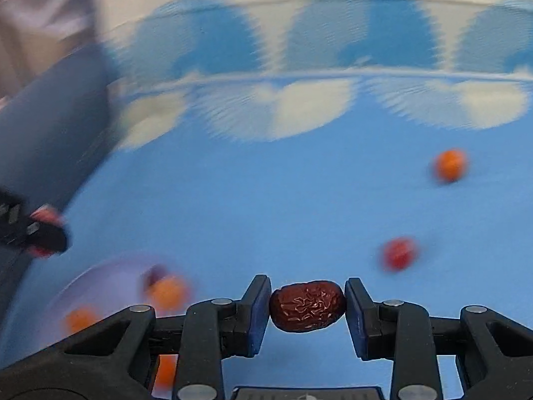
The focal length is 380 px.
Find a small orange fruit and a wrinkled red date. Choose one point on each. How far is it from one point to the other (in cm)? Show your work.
Small orange fruit: at (451, 164), depth ≈ 39.6 cm
Wrinkled red date: at (301, 306), depth ≈ 12.9 cm
Difference in the image plane ≈ 17.9 cm
Depth difference = 39.6 - 12.9 = 26.7 cm
Straight-line distance = √(difference in the image plane² + depth difference²) = √(17.9² + 26.7²) = 32.1 cm
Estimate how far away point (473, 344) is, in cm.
7.6
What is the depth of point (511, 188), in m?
0.389
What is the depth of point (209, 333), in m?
0.080
